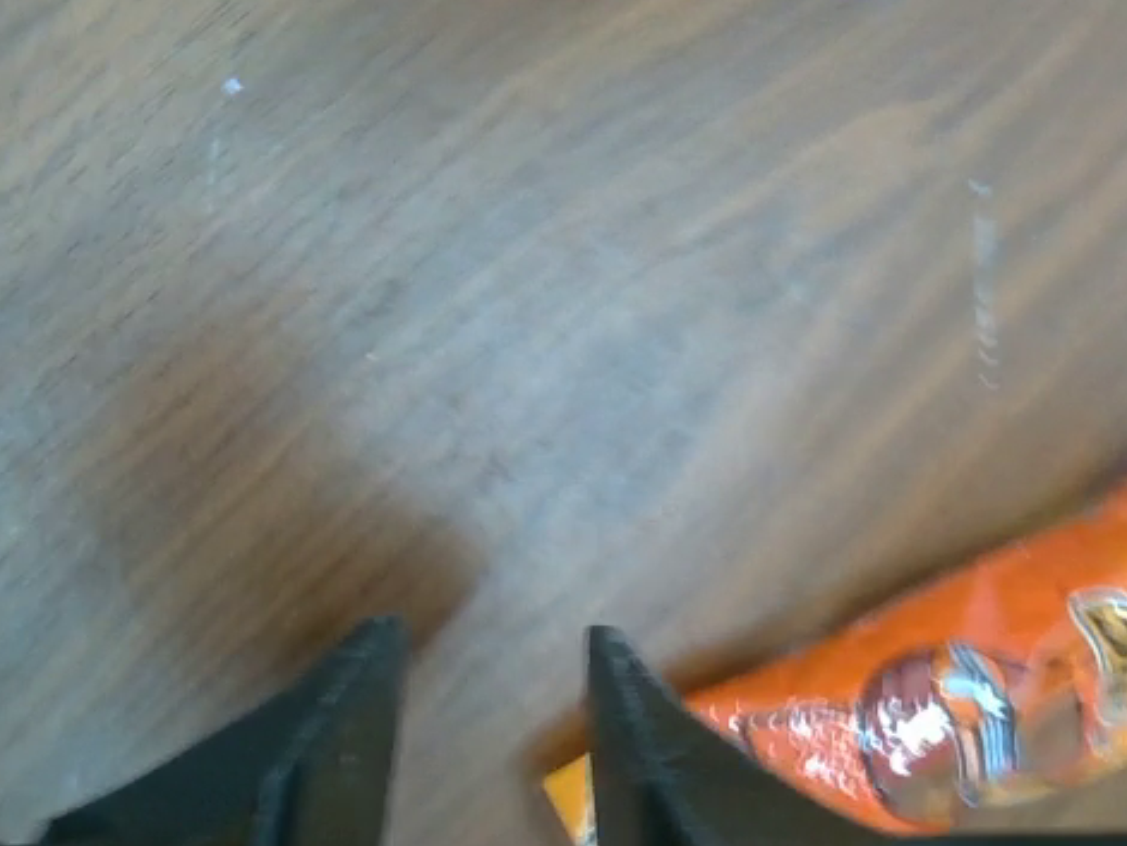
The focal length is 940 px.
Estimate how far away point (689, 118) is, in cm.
17.6
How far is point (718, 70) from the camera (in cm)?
17.7
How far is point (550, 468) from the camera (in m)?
0.179
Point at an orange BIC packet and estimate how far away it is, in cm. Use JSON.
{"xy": [1116, 636], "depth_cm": 20.1}
